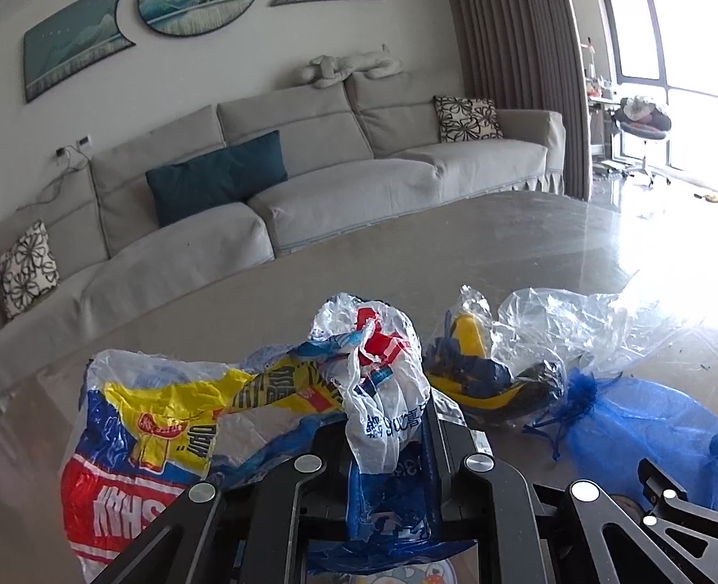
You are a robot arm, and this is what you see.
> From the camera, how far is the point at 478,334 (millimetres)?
Its depth is about 217mm.
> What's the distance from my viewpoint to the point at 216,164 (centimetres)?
About 137.4cm from the camera.
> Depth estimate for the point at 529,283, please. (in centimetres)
About 37.5cm from the camera.
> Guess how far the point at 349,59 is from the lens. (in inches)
About 65.6in from the camera.
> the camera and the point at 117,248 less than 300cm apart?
Yes.
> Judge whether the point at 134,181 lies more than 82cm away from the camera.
Yes.
